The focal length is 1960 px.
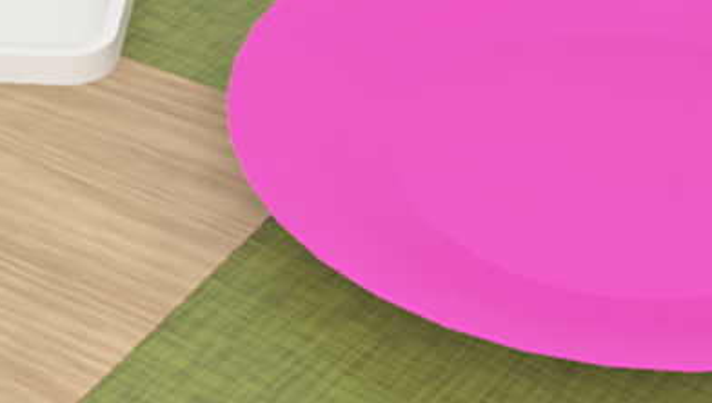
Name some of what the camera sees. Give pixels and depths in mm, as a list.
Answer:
- plate (631,138): 656 mm

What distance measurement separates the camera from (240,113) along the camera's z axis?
62.7 centimetres

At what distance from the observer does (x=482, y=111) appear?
66.7 centimetres

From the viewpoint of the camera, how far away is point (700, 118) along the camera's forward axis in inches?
26.21

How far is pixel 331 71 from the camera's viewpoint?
0.668 meters

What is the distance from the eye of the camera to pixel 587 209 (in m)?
0.624
